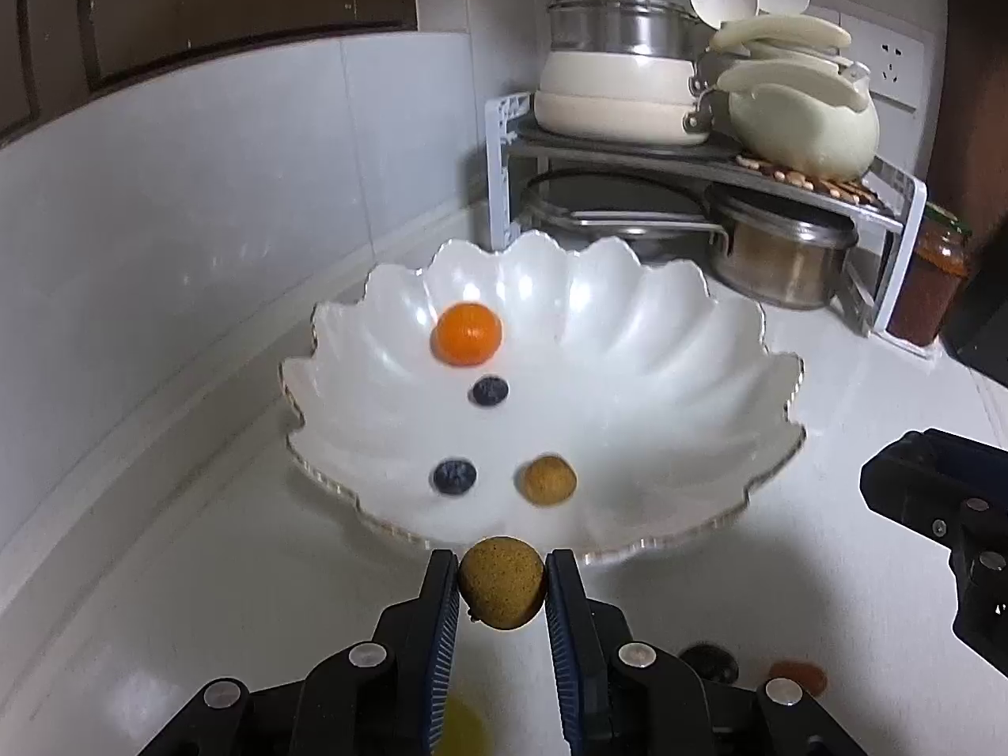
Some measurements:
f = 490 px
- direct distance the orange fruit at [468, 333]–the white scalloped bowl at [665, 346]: 0.14 m
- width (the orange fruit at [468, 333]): 0.05 m
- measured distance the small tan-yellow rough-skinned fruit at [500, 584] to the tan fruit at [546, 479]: 0.13 m
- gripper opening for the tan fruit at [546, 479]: 0.03 m
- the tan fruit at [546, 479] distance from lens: 0.23 m
